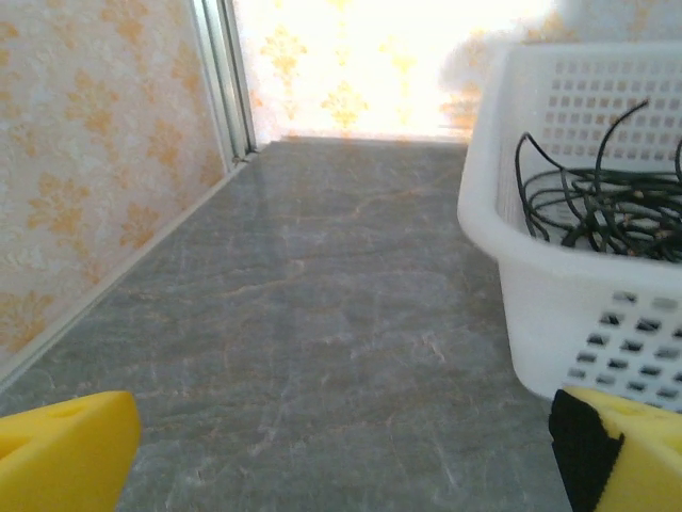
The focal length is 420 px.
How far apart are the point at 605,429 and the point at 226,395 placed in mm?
178

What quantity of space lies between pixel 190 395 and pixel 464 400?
0.138 meters

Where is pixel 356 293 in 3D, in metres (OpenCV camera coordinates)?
(0.013, 0.024, 0.272)

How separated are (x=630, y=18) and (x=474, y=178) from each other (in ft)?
1.185

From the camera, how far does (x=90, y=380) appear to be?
0.747 ft

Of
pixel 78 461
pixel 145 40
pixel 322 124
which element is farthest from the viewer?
pixel 322 124

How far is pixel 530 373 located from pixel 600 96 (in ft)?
0.984

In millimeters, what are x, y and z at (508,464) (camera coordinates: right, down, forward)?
(73, 88, 176)

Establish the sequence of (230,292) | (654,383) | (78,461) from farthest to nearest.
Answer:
(230,292)
(654,383)
(78,461)

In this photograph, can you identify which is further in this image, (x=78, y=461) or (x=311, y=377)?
(x=311, y=377)

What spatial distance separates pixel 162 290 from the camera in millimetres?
288

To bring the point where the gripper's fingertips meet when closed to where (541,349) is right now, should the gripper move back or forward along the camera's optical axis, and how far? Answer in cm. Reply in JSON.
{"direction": "forward", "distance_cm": 7.2}

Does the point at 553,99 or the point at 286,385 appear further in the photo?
the point at 553,99

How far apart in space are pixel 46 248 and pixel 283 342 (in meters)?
0.226

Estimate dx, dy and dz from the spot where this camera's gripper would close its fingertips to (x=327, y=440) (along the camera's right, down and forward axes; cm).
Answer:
(-0.5, 4.8, 9.7)

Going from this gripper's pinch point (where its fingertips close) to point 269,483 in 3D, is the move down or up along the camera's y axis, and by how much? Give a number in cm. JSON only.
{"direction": "down", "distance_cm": 6.1}

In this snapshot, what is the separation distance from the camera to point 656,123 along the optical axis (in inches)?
14.05

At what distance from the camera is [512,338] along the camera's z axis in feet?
0.600

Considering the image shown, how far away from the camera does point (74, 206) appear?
35.0 centimetres

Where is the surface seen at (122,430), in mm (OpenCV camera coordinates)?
(-46, 37, 89)

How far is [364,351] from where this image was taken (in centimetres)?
23.2

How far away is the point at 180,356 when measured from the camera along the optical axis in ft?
0.778

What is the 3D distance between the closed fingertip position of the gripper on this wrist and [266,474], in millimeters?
108

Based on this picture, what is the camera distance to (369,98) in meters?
0.491

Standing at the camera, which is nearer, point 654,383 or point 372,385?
point 654,383

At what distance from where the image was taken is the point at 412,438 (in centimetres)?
18.8

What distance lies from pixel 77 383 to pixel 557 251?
0.791ft
